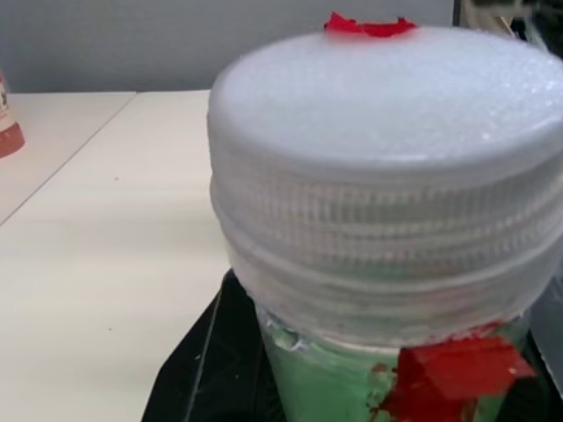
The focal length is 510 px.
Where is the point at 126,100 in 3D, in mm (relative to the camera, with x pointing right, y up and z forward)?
(-183, 130, 618)

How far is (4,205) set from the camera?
0.430 metres

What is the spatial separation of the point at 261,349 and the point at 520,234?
0.110 feet

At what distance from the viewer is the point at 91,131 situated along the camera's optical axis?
1.796ft

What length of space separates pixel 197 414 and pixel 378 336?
2.2 centimetres

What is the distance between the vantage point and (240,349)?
6.4 cm

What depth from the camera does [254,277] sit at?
0.058 metres

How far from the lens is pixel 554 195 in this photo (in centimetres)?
5.2

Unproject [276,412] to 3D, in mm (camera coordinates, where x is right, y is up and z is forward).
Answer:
(-1, -26, 66)

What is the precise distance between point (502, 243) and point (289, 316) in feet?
0.079

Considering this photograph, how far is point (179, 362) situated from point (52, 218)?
382mm

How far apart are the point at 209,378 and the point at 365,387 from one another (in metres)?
0.018

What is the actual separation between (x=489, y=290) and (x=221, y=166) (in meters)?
0.032

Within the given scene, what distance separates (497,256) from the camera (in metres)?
0.052

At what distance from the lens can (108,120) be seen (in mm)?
573

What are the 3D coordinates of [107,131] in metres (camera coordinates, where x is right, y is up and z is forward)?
(-0.181, 0.082, 0.545)

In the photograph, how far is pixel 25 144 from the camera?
53.1 centimetres

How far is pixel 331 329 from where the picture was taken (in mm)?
55
